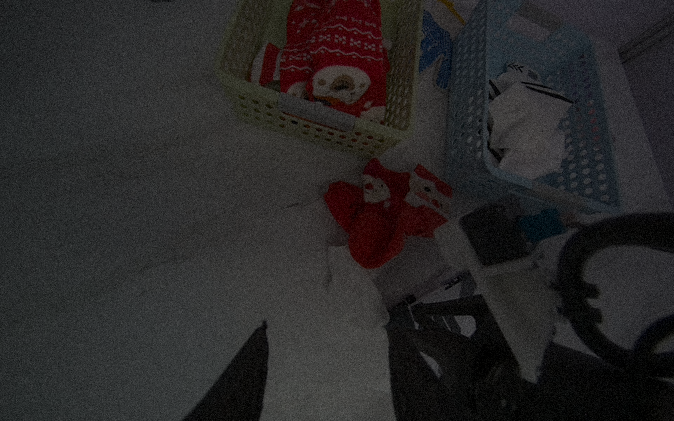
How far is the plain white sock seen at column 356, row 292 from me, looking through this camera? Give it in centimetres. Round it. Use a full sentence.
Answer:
The distance from the camera to the plain white sock seen at column 356, row 292 is 25 centimetres.
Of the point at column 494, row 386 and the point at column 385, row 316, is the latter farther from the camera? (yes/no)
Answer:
Yes.
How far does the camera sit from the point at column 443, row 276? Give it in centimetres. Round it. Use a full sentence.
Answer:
The point at column 443, row 276 lies at roughly 31 centimetres from the camera.
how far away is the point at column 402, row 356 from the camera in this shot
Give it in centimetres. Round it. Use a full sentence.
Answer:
From the look of it, the point at column 402, row 356 is 9 centimetres from the camera.
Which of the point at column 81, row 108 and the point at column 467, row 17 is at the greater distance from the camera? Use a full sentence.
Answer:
As for the point at column 81, row 108 and the point at column 467, row 17, the farther away is the point at column 467, row 17.
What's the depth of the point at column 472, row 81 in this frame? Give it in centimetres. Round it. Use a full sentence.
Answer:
The distance between the lens and the point at column 472, row 81 is 33 centimetres.
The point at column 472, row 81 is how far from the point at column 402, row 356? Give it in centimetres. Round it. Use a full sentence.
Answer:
distance from the point at column 402, row 356 to the point at column 472, row 81 is roughly 37 centimetres
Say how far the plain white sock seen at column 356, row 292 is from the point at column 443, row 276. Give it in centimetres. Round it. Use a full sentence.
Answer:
From the plain white sock seen at column 356, row 292 to the point at column 443, row 276 it is 13 centimetres.
